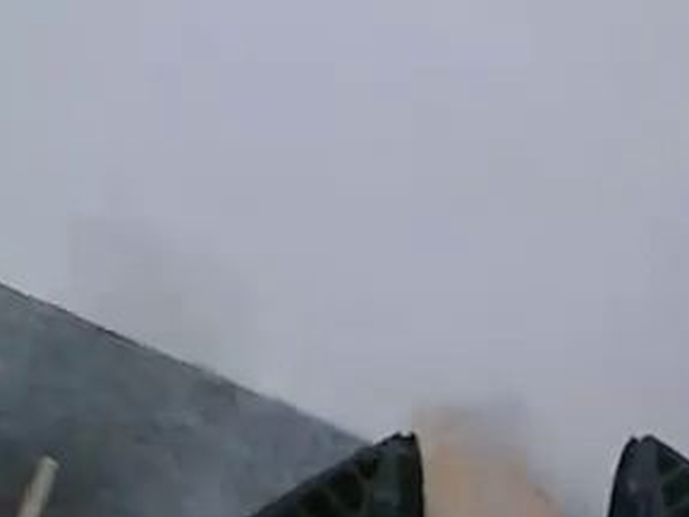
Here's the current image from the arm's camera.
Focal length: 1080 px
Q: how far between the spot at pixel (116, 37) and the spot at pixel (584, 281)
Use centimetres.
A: 22.0 centimetres.
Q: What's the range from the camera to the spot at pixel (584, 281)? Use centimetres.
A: 45.7 centimetres.
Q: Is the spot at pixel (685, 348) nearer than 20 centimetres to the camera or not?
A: No.
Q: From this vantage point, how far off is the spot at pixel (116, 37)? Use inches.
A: 18.2 inches.
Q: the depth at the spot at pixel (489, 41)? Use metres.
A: 0.412 metres.
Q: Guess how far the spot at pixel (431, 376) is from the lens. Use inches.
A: 20.2 inches.
